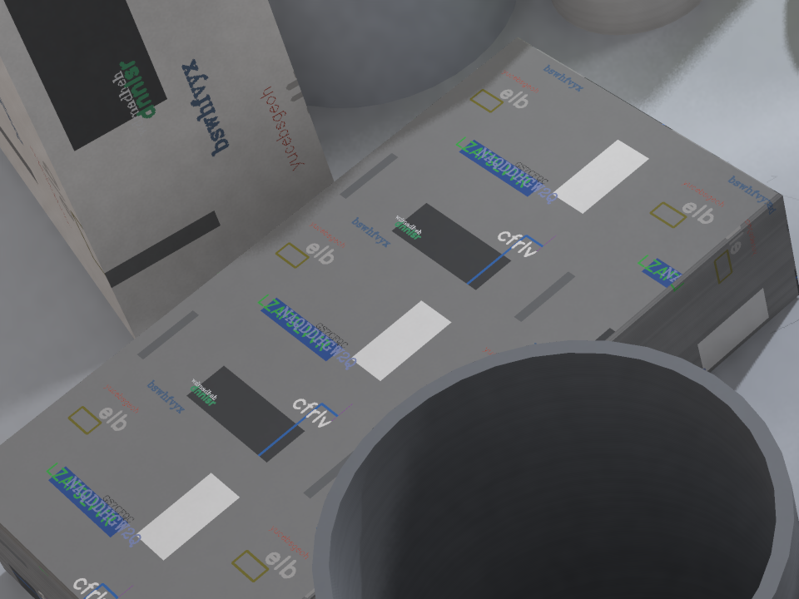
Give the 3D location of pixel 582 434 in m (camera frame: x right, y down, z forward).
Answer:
(0.034, 0.025, 0.475)

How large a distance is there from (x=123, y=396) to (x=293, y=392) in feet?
0.136

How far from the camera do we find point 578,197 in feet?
1.935

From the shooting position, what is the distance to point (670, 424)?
1.519 ft

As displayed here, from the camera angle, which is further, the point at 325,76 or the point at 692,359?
the point at 325,76

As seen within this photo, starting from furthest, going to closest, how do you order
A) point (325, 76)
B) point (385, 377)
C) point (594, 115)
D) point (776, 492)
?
point (325, 76) → point (594, 115) → point (385, 377) → point (776, 492)

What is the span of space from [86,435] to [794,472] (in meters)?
0.161

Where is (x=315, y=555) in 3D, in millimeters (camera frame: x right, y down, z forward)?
(-15, 45, 440)

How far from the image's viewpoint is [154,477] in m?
0.563

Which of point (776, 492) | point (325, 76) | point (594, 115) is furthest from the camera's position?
point (325, 76)

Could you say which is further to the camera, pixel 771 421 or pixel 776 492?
pixel 771 421

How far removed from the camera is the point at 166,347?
58.9 cm

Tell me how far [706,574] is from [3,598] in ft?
0.606

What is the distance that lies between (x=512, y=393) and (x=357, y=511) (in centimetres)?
3.7

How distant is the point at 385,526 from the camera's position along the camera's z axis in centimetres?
46.5

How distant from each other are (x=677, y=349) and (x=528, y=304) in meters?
0.037

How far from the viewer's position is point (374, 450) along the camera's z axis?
45.3 cm

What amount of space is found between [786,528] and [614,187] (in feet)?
0.595

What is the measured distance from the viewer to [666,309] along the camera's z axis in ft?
1.861

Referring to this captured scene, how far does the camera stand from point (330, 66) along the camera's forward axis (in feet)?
2.204

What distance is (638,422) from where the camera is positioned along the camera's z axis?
467 millimetres

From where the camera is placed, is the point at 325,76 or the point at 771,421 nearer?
the point at 771,421

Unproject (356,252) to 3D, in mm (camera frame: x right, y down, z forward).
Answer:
(-10, -11, 595)
